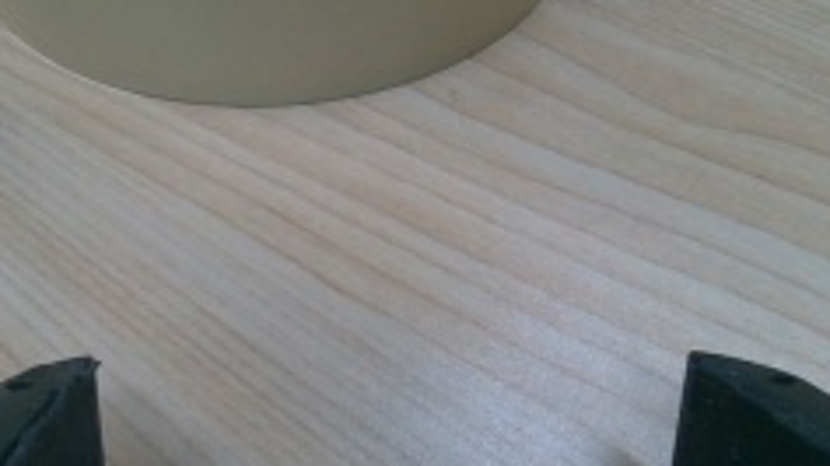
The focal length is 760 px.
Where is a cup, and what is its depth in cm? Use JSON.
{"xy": [246, 15], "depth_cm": 12.2}
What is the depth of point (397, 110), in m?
0.140
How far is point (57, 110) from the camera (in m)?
0.140
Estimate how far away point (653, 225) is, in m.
0.127
